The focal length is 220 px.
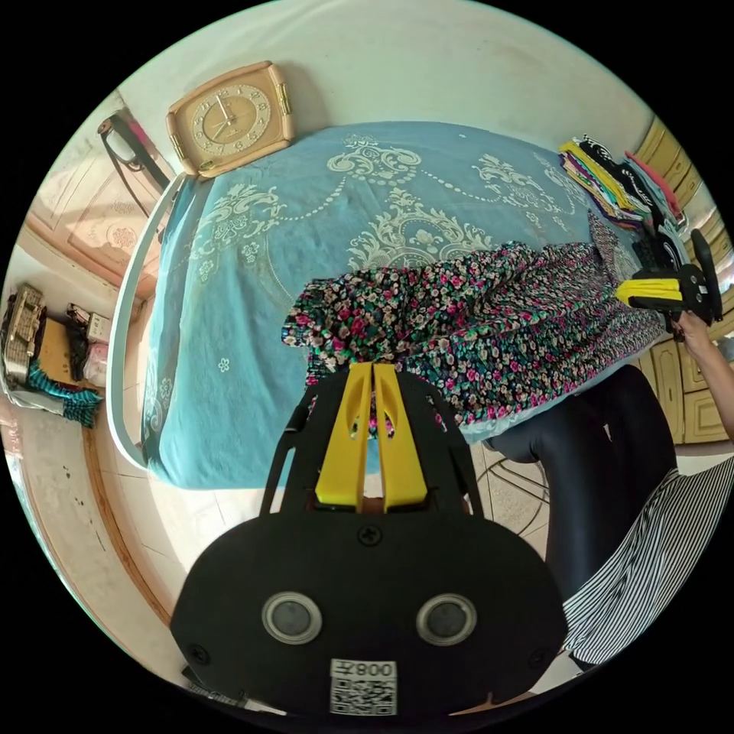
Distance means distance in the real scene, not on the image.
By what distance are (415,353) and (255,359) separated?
1.001 feet

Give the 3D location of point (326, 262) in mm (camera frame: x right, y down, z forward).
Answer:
(-96, -244, 432)

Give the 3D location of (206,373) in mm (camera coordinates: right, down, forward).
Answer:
(-359, 0, 389)

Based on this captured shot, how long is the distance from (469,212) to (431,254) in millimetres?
222

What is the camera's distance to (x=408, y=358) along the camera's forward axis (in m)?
0.354

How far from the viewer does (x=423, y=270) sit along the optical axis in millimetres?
405

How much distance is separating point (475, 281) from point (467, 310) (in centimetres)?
6.7

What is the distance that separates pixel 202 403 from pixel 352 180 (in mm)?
718

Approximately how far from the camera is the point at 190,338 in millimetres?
409

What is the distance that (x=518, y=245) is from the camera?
38.9 centimetres

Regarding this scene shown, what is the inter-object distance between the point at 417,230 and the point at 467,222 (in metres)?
0.152

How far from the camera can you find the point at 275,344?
39.7 centimetres

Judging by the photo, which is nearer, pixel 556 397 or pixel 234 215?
pixel 556 397

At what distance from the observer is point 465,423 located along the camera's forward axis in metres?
0.335

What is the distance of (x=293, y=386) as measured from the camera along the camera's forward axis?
38.0 centimetres

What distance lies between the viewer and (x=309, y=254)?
439 millimetres

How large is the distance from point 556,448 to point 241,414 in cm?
69.4

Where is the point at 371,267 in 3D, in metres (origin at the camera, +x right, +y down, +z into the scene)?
(0.002, -0.224, 0.425)

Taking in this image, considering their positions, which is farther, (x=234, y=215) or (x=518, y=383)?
(x=234, y=215)

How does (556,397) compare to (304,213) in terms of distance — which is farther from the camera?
(304,213)

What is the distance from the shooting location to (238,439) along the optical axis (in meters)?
0.361
